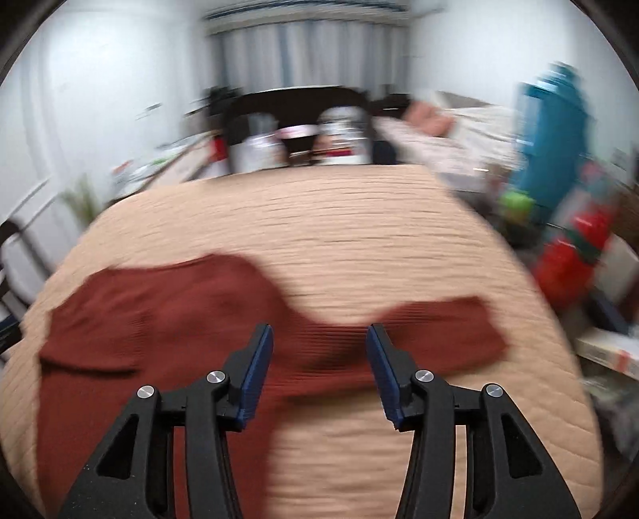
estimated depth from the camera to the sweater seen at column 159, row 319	21.8 centimetres
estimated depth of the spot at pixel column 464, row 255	28.6 centimetres
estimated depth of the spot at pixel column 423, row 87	255.0 centimetres
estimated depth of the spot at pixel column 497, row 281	24.8 centimetres
